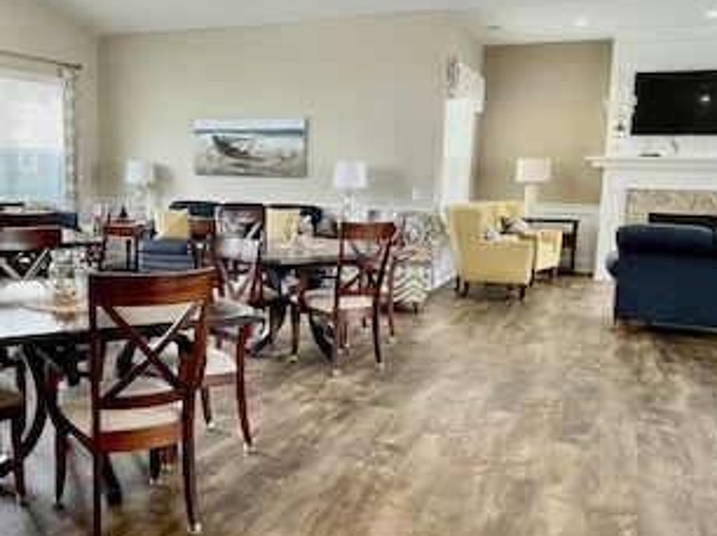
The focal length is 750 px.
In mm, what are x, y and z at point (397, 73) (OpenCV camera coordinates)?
(368, -2142, 8549)

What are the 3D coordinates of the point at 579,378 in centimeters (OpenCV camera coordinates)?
(143, 74, 534)

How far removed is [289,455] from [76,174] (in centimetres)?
667

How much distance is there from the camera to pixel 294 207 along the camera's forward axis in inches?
351

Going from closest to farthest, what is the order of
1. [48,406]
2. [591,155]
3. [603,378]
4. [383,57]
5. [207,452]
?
1. [48,406]
2. [207,452]
3. [603,378]
4. [383,57]
5. [591,155]

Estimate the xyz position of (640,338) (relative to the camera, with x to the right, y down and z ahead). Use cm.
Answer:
(227, 59, 673)

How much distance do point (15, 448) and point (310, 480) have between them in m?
1.26

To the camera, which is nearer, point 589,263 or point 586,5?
point 586,5

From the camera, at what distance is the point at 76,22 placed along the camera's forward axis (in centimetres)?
900

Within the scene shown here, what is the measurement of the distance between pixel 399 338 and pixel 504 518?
3.21m

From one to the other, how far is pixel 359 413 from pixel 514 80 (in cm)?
800

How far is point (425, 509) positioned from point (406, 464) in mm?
456

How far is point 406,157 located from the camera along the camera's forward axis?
860cm

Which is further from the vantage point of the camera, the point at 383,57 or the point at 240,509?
the point at 383,57

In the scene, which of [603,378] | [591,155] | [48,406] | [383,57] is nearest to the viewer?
[48,406]

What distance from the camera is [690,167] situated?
10179mm

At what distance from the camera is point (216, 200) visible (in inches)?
366

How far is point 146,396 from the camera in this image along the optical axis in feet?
8.47

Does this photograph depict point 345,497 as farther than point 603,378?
No

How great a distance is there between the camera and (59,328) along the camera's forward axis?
2.57 meters

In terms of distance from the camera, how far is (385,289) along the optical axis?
6191 mm

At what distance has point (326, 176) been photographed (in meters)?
8.93

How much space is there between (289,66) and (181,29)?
1.51m
